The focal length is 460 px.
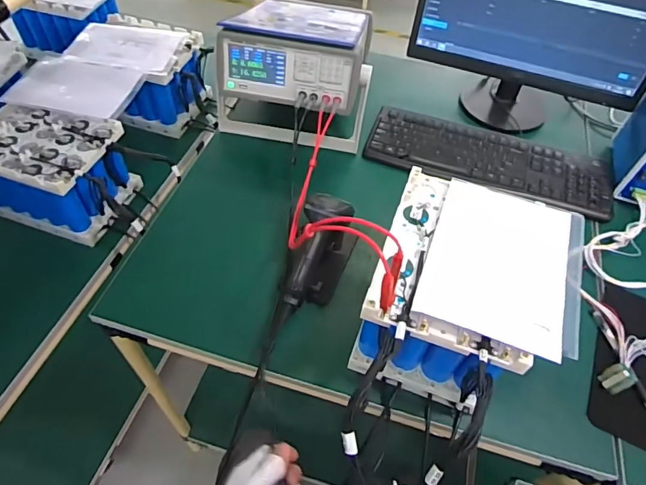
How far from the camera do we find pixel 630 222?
2.534 feet

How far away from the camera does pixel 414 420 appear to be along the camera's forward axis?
0.563 metres

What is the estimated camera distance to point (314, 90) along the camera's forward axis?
0.754 metres

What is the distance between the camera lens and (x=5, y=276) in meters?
1.074

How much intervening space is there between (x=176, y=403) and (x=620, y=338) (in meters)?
0.997

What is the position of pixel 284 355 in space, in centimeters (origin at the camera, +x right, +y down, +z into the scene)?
(-5.1, 15.1, 60.8)

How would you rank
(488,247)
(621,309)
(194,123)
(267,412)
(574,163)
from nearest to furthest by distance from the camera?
(488,247)
(621,309)
(574,163)
(267,412)
(194,123)

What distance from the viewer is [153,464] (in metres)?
1.212

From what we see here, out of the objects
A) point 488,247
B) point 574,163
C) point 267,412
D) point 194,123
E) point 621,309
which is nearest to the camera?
point 488,247

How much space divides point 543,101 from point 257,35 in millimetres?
641

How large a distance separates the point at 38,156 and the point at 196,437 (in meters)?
0.724

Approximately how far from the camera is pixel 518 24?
829 millimetres

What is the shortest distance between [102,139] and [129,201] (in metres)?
0.150

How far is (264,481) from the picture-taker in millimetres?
469

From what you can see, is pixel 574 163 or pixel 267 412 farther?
pixel 267 412

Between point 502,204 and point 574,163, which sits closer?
point 502,204

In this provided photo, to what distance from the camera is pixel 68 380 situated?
0.971 meters

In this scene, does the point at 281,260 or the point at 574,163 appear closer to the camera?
the point at 281,260

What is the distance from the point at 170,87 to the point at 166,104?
3.7cm

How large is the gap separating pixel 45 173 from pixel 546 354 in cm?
78.0

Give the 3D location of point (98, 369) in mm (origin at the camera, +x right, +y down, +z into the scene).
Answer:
(-505, 285, 1023)

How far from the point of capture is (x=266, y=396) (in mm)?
990

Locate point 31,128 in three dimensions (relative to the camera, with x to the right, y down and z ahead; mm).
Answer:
(-528, -207, 825)
